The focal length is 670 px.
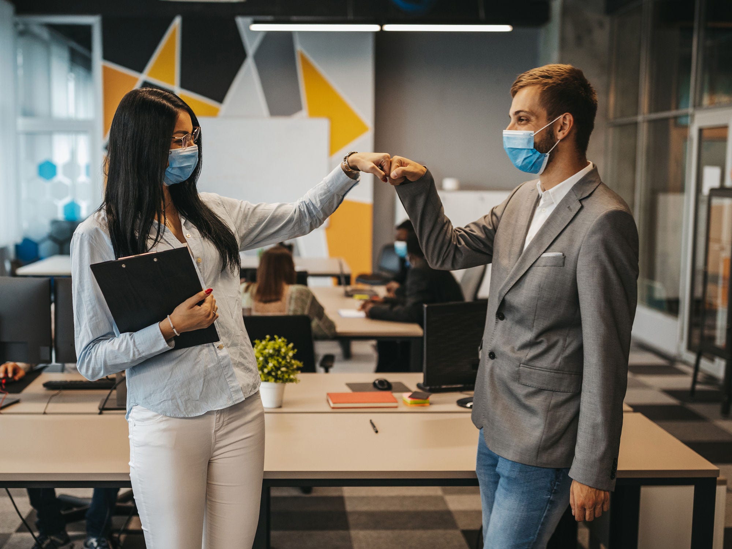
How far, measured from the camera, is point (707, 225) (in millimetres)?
5387

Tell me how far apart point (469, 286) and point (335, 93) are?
3.47 meters

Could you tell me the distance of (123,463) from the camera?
195 centimetres

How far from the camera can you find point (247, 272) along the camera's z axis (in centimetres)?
568

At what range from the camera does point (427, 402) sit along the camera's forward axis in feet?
8.43

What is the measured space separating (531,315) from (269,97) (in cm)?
669

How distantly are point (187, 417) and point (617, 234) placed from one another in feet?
3.32

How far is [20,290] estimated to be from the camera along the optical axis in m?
2.49

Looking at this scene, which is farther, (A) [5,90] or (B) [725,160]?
(A) [5,90]

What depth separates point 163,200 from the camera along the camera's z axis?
156 cm

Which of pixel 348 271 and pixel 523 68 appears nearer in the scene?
pixel 348 271

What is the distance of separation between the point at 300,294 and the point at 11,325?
1538 mm

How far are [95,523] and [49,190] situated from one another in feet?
19.9

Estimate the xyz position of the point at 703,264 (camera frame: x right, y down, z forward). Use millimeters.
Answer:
(2767, -83, 5465)

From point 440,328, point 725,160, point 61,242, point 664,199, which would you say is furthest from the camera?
point 61,242

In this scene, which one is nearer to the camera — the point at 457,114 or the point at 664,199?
the point at 664,199

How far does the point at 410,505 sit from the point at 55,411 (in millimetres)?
1677

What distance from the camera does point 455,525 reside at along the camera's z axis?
3.03 metres

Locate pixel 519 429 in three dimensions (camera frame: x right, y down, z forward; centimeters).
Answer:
(35, 35, 152)

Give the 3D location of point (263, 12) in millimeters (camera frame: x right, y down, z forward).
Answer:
(-1109, -2829, 7195)

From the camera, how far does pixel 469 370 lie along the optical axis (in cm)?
272

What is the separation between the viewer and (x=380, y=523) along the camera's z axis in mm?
3049

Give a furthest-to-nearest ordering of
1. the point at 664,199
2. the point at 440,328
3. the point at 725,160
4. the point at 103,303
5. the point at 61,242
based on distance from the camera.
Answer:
the point at 61,242 > the point at 664,199 > the point at 725,160 > the point at 440,328 > the point at 103,303
